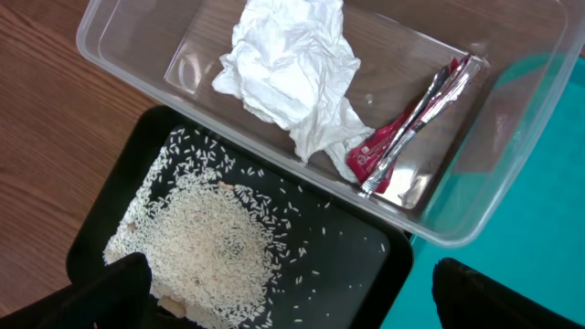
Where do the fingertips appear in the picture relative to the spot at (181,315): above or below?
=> Above.
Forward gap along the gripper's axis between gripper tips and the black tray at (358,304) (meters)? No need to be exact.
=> 0.12 meters.
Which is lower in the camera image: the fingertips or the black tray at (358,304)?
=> The black tray at (358,304).
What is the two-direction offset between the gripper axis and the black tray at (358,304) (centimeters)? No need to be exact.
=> 6 centimeters right, 17 centimeters down.
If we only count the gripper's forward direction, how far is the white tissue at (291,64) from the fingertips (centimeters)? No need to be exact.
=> 21 centimeters.
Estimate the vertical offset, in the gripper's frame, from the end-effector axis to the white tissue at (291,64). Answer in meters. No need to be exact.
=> 0.04 meters up.
